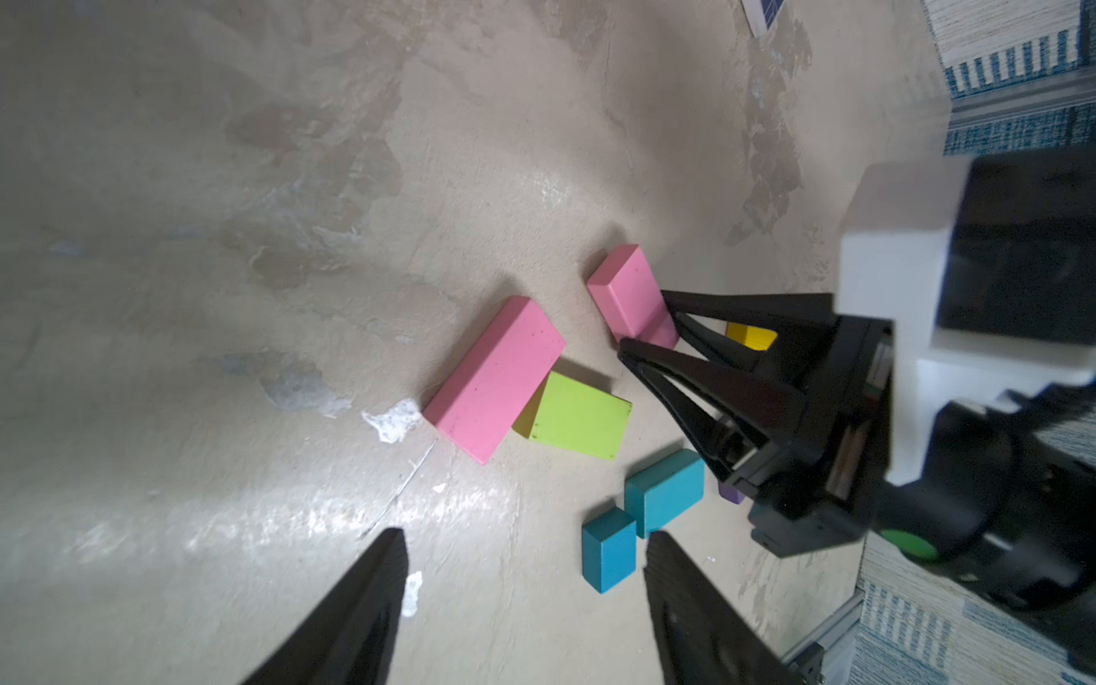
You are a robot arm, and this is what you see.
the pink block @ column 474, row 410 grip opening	3 cm.
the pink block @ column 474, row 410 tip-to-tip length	6 cm.
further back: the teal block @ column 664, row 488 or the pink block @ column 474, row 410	The teal block.
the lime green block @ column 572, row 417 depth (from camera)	17 cm.
